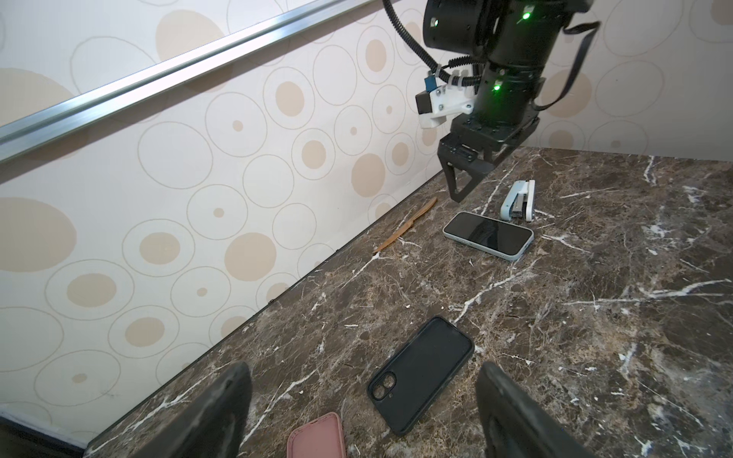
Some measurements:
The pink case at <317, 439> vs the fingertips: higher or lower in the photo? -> In the photo, the pink case at <317, 439> appears lower than the fingertips.
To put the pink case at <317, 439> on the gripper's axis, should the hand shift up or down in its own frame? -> In the gripper's frame, the vertical direction toward the pink case at <317, 439> is down.
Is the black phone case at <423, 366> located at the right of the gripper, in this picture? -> yes
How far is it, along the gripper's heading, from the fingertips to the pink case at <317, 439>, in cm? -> The along-axis distance from the fingertips to the pink case at <317, 439> works out to 12.1 cm.
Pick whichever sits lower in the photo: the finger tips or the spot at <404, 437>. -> The spot at <404, 437> is lower in the photo.
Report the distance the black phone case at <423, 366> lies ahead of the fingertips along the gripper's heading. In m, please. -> Along the gripper's pointing direction, the black phone case at <423, 366> lies ahead of the fingertips by 0.173 m.
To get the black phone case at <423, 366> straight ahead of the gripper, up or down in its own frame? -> To aim directly at the black phone case at <423, 366>, the end effector must shift, in its own frame, down.
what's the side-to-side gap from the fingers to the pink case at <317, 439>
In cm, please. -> The sideways correction needed to align the end effector with the pink case at <317, 439> is 5.7 cm left.
